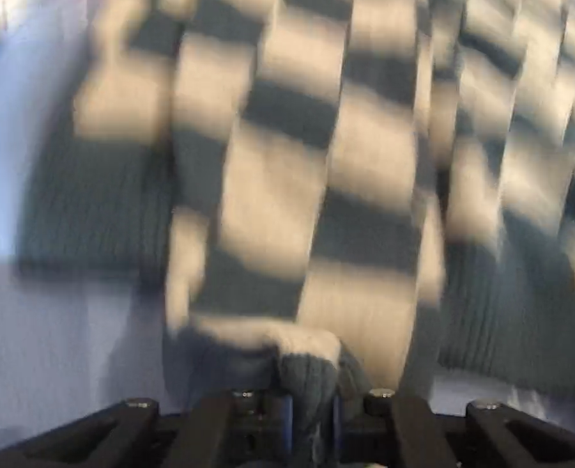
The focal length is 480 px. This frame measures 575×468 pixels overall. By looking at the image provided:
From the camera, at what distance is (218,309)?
16.0 cm

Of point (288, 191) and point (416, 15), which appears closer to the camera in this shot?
point (288, 191)

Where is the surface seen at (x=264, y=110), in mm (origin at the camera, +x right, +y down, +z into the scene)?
(-10, -52, 196)

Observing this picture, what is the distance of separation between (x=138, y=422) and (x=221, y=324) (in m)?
0.070

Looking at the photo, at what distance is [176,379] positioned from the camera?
0.155 meters

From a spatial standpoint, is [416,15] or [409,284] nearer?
[409,284]

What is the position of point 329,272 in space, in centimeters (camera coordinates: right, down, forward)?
(1.6, 1.4, 17.4)

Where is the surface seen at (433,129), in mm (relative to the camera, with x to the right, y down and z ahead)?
(71, -52, 224)

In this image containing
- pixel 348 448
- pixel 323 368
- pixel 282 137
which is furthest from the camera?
pixel 282 137

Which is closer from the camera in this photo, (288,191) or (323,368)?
(323,368)

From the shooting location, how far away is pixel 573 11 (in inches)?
13.87

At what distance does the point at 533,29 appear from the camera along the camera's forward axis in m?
0.307

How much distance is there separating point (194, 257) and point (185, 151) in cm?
4.3

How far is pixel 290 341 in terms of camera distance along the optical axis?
0.136m

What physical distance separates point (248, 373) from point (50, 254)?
8.4 centimetres

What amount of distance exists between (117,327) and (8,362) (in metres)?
0.043

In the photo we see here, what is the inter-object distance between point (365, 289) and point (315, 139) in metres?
0.067

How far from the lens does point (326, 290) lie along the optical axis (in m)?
0.171

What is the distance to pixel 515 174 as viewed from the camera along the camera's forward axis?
238 mm

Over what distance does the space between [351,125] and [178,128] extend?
7.4 cm

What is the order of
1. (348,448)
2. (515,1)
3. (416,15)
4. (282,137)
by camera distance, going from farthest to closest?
(515,1) → (416,15) → (282,137) → (348,448)

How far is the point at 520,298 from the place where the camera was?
0.674 ft

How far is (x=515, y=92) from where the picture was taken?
26.3 cm
